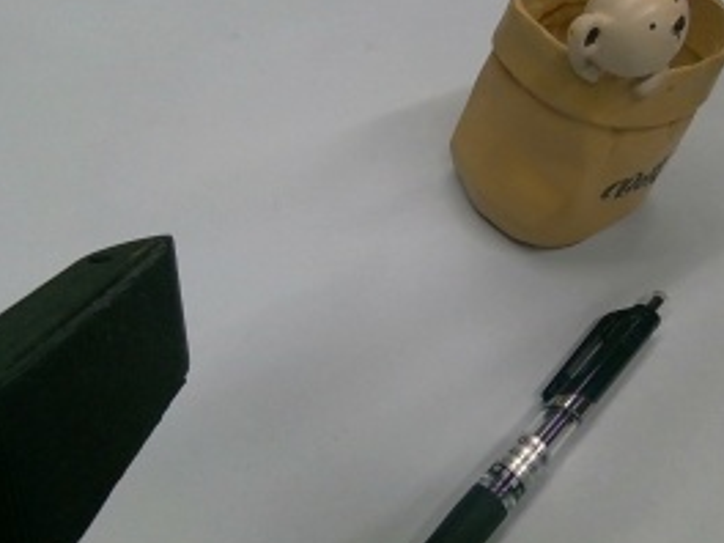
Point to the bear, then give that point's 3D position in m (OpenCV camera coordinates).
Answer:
(632, 20), at (0.066, -0.062, 0.137)

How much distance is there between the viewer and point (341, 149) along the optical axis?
0.24 m

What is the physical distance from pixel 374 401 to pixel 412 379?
0.01 metres

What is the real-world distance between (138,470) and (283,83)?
0.17 m

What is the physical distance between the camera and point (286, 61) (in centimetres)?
27.6

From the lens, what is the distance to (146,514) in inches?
6.41

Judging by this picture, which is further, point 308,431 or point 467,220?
point 467,220

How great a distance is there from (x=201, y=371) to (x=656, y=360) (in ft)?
0.48

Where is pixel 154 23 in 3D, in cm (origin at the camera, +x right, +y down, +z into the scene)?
(-9.7, -11.8, 28.8)

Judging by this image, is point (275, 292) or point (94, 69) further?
point (94, 69)

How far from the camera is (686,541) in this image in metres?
0.16

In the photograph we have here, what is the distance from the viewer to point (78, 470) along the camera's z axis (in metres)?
0.07

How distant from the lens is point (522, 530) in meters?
0.16

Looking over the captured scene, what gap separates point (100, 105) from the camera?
0.25 metres

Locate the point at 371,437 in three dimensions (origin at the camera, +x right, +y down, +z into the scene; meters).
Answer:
(0.003, 0.048, 0.176)

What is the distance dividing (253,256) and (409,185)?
0.220 feet

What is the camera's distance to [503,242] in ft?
0.72

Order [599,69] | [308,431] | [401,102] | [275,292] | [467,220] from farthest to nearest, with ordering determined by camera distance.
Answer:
[401,102] > [467,220] > [275,292] > [308,431] > [599,69]
